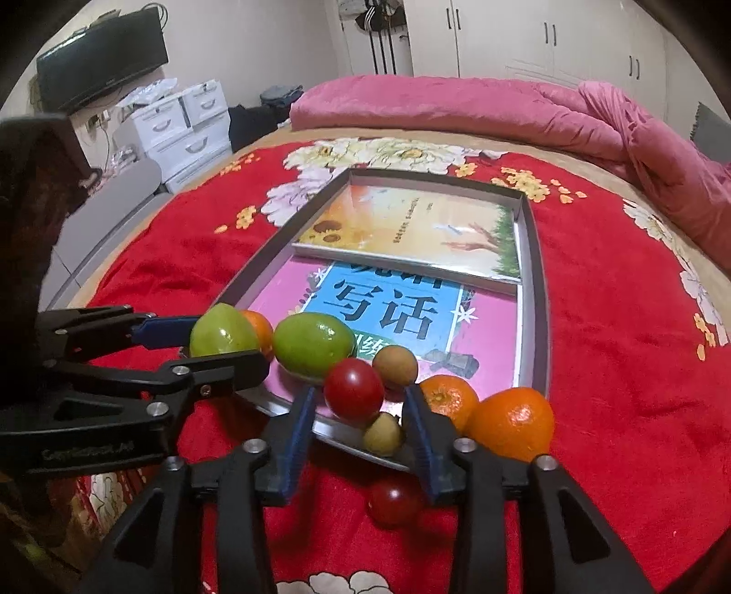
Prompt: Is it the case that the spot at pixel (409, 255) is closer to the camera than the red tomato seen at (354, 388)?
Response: Nope.

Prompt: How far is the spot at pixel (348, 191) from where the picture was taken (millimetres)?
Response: 333 mm.

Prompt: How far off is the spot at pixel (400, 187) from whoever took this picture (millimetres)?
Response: 327 mm.

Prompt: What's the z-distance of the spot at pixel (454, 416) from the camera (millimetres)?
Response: 116 mm.

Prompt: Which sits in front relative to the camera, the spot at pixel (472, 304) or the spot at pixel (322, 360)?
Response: The spot at pixel (322, 360).

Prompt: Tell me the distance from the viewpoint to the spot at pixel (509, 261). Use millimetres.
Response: 216 mm.

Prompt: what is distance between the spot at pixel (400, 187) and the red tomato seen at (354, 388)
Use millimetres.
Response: 282 mm.

